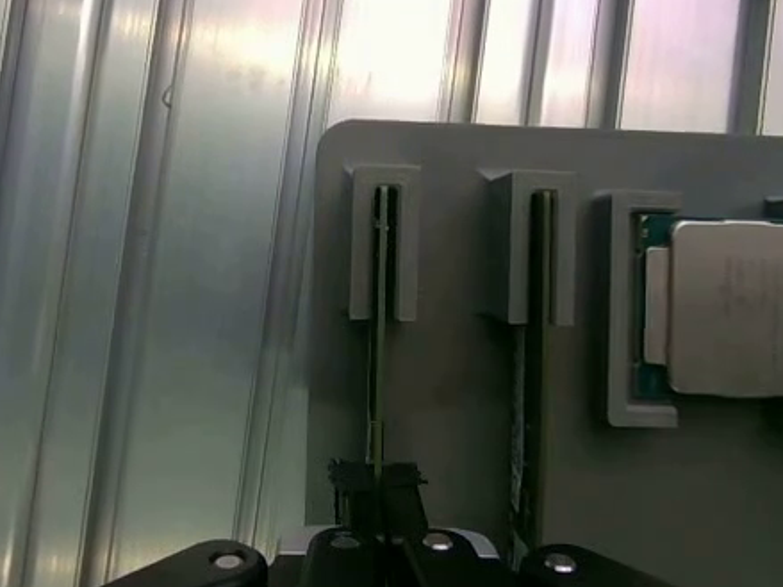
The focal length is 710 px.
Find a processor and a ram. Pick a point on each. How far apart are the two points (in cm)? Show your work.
Processor: at (744, 309), depth ≈ 17.2 cm
Ram: at (380, 323), depth ≈ 16.3 cm
Difference across the image ≈ 9.0 cm
Depth difference = 17.2 - 16.3 = 0.9 cm
Total distance = √(difference across the image² + depth difference²) = √(9.0² + 0.9²) = 9.0 cm
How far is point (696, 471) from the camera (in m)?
0.18
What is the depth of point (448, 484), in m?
0.18
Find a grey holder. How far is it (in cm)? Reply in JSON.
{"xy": [457, 404], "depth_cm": 18.2}
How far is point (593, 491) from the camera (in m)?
0.18
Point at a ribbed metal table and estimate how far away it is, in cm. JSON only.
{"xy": [38, 232], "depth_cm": 18.6}
